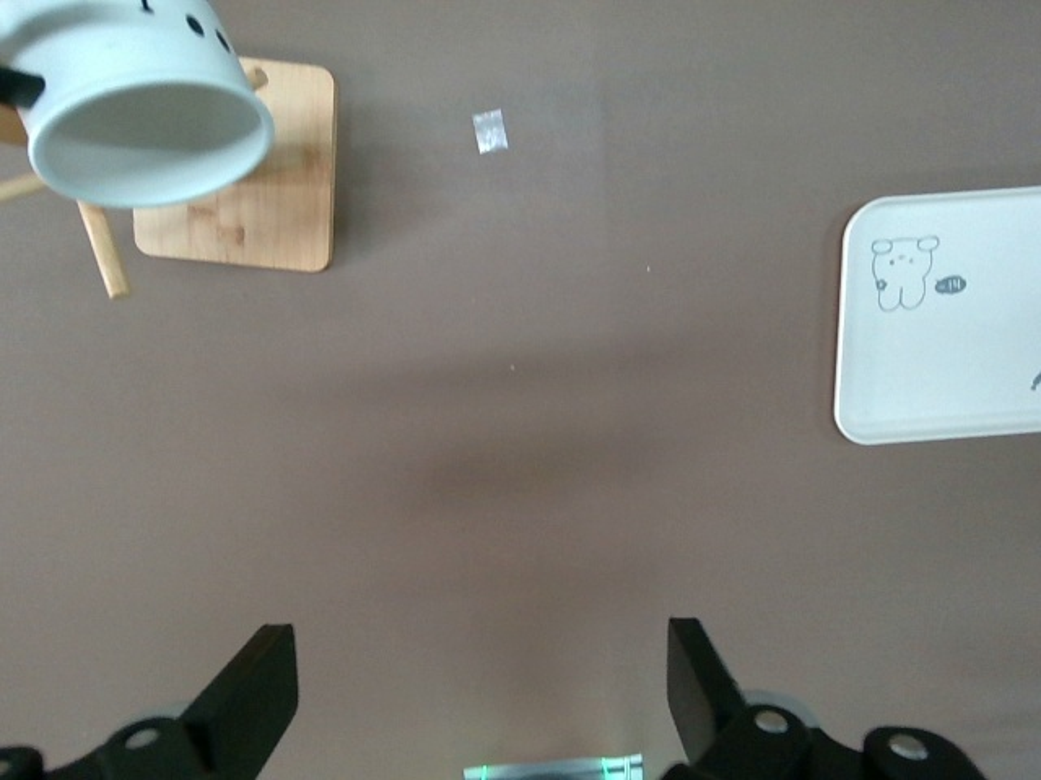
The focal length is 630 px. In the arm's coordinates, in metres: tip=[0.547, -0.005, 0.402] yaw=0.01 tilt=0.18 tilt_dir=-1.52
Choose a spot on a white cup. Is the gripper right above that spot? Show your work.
White cup: at (147, 114)
Spot straight below the gripper: (509, 345)
Error right in the image ≈ -0.171 m
Error up in the image ≈ 0.160 m
Image right, in the arm's axes = (cos(yaw), sin(yaw)) = (cos(0.01), sin(0.01)) = (1.000, 0.010)
Image up, in the arm's axes = (-sin(yaw), cos(yaw)) = (-0.010, 1.000)
Move = error right × image right + error up × image up = -0.171 × (1.000, 0.010) + 0.160 × (-0.010, 1.000) = (-0.173, 0.158) m
Target = tip + move = (0.547, -0.005) + (-0.173, 0.158) = (0.374, 0.153) m
Length of the move = √((-0.173)² + 0.158²) = 0.234 m
Lined up (within 0.02 m)? 0.234 ≥ 0.02, so no
